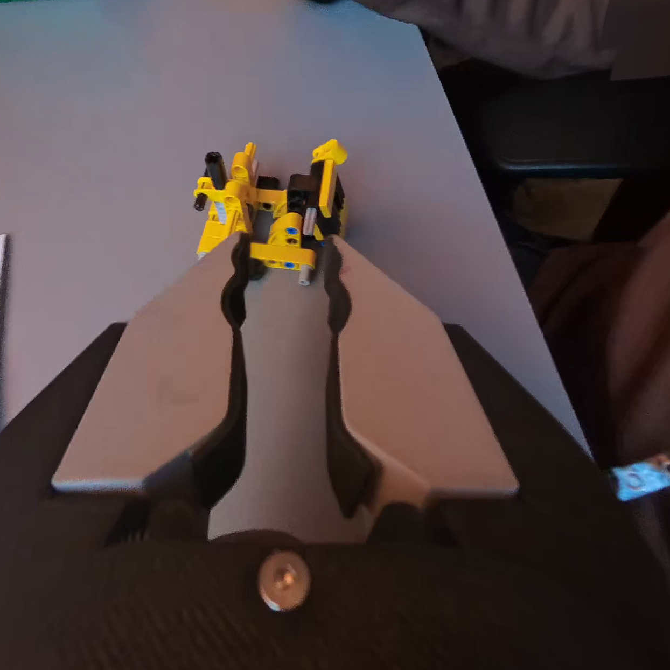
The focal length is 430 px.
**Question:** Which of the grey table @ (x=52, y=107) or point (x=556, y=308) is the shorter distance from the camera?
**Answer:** grey table @ (x=52, y=107)

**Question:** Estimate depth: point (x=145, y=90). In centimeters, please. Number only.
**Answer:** 23.6

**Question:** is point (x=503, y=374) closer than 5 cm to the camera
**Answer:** Nope

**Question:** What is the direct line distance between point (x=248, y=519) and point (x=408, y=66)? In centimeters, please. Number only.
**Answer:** 25.9

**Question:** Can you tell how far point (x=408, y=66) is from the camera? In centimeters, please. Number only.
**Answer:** 25.4

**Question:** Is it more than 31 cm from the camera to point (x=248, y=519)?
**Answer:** Nope

